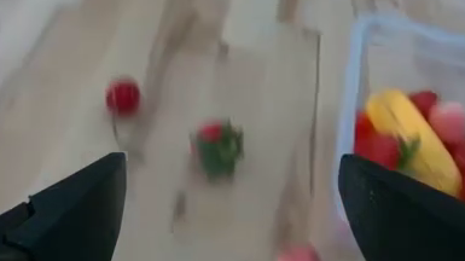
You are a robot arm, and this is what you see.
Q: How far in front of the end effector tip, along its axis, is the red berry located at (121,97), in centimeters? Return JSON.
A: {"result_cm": 15.7}
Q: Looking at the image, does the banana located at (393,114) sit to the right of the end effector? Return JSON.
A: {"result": true}
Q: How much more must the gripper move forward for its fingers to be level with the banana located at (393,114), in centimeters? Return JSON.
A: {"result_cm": 14.9}
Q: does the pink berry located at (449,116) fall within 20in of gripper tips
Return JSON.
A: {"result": true}
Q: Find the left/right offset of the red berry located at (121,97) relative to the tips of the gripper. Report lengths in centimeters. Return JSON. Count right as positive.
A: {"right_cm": -6.4}
